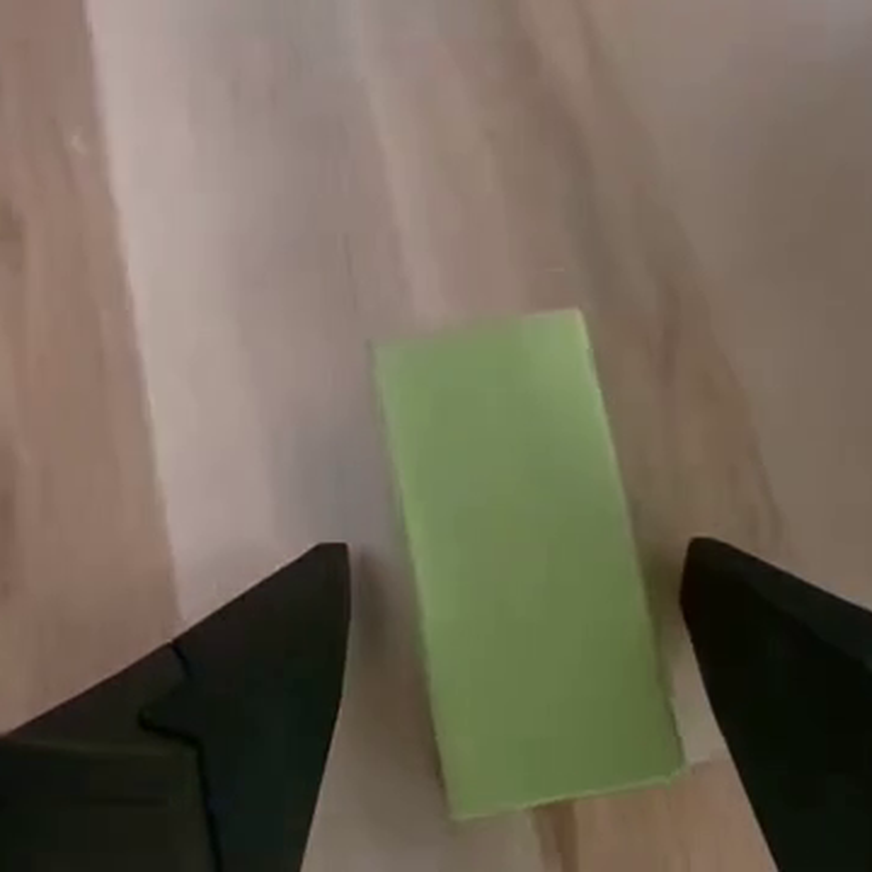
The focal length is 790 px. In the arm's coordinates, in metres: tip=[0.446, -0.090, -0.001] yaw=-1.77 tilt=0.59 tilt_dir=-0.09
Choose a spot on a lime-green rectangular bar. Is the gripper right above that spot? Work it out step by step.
Lime-green rectangular bar: pixel (517, 558)
Going straight down, the gripper lands at: (528, 571)
Offset right in the picture ≈ -0.002 m
Offset up in the picture ≈ 0.001 m
Picture right, in the arm's axes = (cos(yaw), sin(yaw)) = (cos(-1.77), sin(-1.77)) = (-0.198, -0.980)
Picture up, in the arm's axes = (-sin(yaw), cos(yaw)) = (0.980, -0.198)
Move = offset right × picture right + offset up × picture up = -0.002 × (-0.198, -0.980) + 0.001 × (0.980, -0.198) = (0.001, 0.002) m
Target = tip + move = (0.446, -0.090) + (0.001, 0.002) = (0.447, -0.088) m
Length of the move = √(0.001² + 0.002²) = 0.002 m
Lined up (within 0.02 m)? 0.002 < 0.02, so yes
